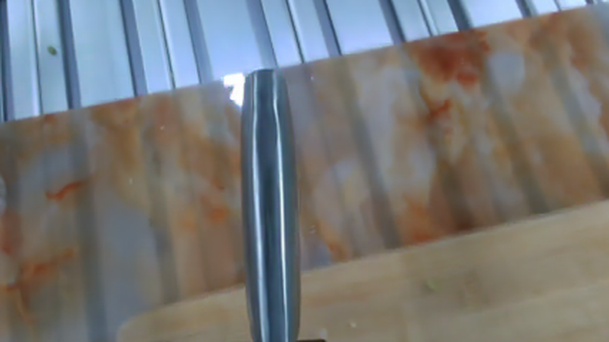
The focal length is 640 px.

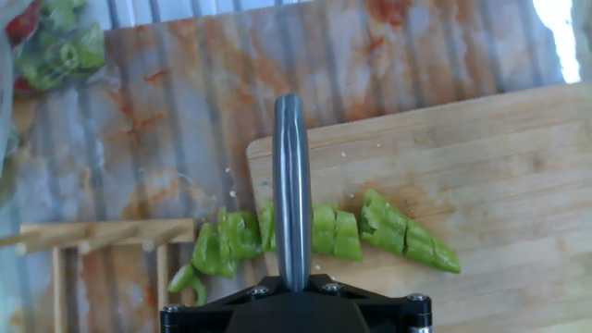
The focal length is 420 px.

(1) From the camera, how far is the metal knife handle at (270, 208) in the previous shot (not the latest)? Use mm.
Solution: About 154 mm.
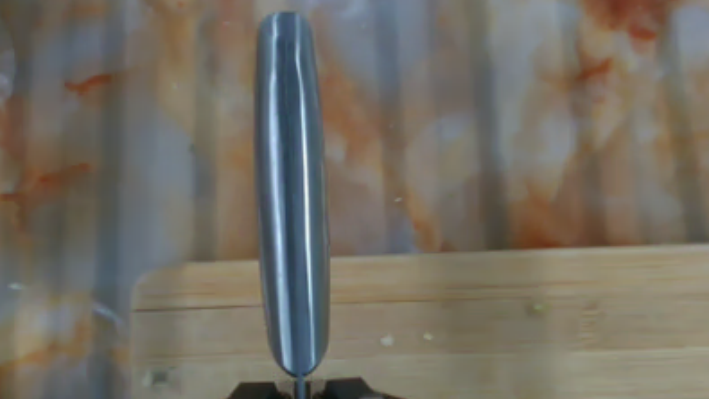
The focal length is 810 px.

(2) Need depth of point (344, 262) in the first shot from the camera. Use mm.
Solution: Point (344, 262) in the first shot sits about 340 mm away.
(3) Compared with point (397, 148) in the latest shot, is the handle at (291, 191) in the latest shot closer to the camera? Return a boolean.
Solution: true
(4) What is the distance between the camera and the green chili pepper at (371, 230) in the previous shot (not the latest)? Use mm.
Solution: I'd estimate 375 mm.
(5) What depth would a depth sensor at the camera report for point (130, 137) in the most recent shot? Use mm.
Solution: The depth is 343 mm.
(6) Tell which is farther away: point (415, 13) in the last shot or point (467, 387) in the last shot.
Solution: Point (415, 13) in the last shot lies farther out.
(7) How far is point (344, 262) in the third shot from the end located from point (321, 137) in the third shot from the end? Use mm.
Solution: My estimate is 76 mm.
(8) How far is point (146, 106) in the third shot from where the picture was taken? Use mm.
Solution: Close to 347 mm.
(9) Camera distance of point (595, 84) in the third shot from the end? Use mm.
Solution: Point (595, 84) in the third shot from the end sits about 380 mm away.
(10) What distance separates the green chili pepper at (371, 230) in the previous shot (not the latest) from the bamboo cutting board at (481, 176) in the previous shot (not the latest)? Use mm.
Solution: That's roughly 120 mm.
